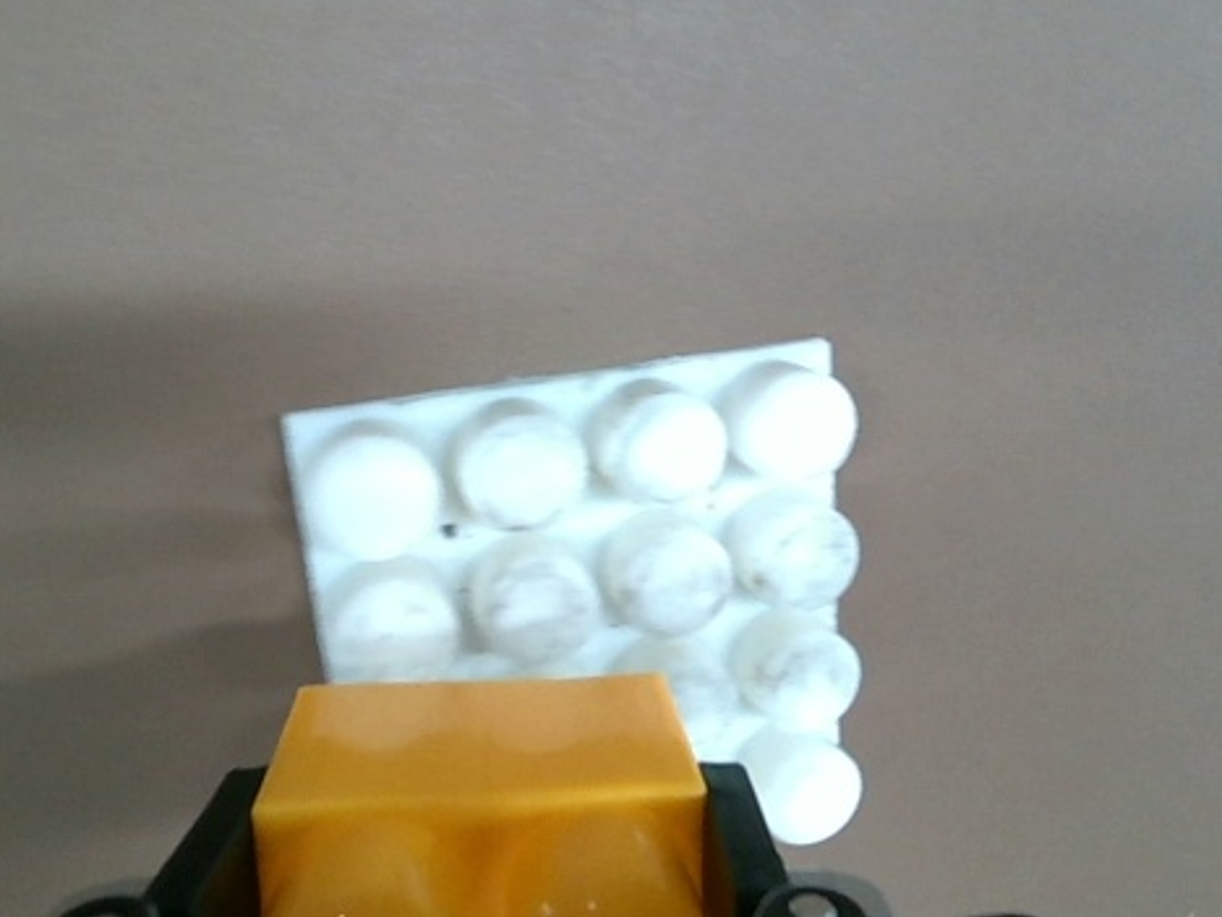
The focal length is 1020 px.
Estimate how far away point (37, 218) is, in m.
0.200
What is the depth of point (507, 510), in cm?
21.4
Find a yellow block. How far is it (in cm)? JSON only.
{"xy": [460, 834], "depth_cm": 13.5}
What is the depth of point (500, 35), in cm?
21.4
